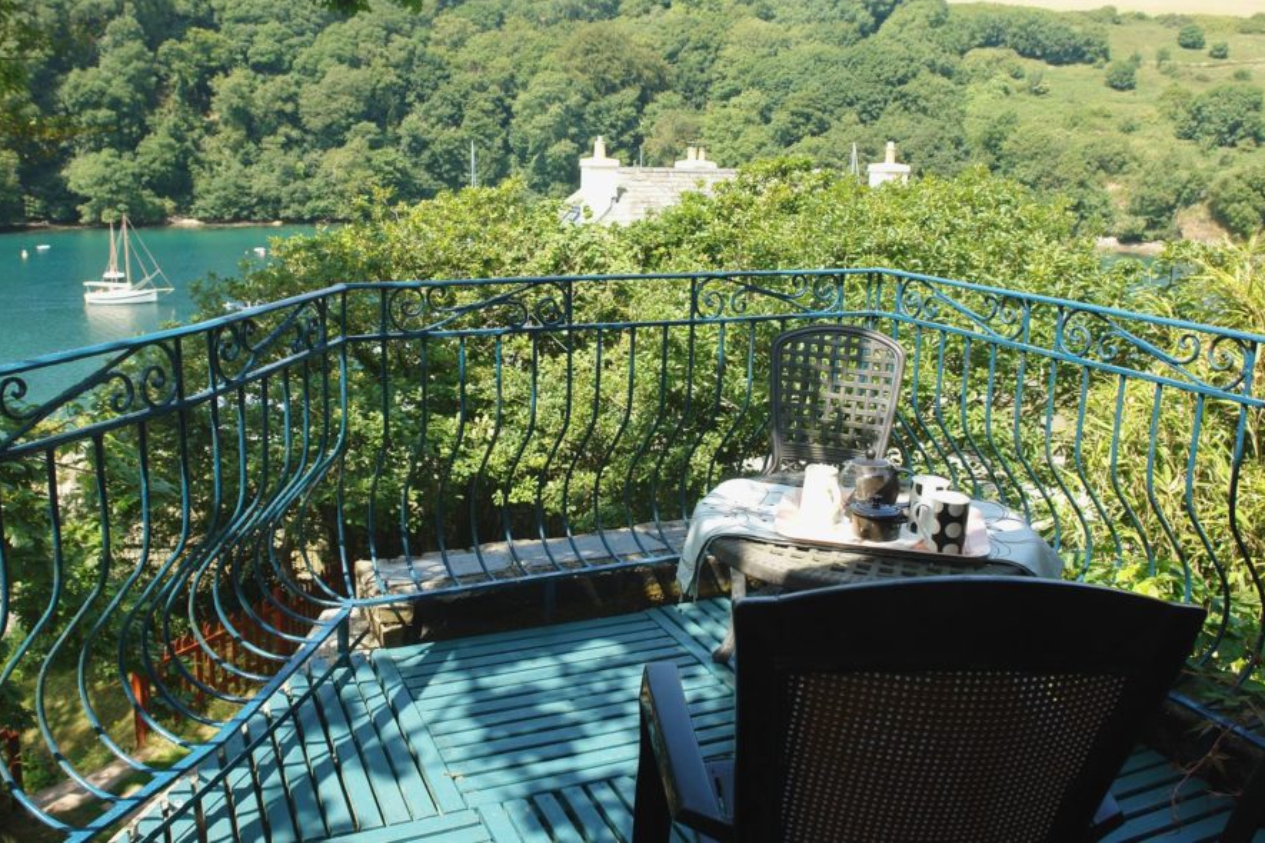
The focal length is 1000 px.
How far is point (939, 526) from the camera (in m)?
2.367
